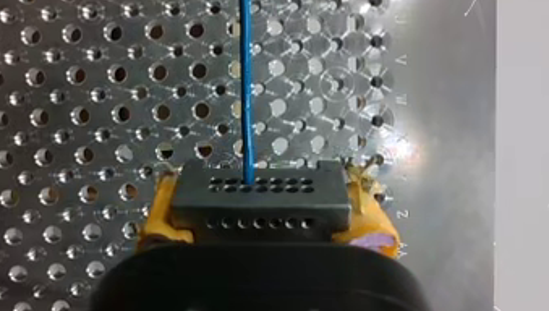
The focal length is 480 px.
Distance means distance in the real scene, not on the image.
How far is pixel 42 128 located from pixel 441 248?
0.710ft

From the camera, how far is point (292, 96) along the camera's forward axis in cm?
24.9

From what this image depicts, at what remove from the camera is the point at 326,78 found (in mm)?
249

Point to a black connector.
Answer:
[258, 196]

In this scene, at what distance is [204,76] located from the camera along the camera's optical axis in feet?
0.80

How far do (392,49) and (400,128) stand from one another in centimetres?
4.1

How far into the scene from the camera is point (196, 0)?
24.0 cm

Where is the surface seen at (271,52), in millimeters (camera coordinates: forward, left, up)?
(246, 2, 52)

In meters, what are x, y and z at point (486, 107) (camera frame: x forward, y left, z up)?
(0.257, -0.110, 0.025)

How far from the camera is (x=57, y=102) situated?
0.790ft

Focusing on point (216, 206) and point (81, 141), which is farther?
point (81, 141)

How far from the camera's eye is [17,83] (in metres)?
0.24

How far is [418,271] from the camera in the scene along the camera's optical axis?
264 millimetres

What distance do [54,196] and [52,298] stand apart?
55 millimetres

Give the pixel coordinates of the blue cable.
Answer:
(245, 68)

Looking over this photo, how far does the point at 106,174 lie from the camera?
0.25 m
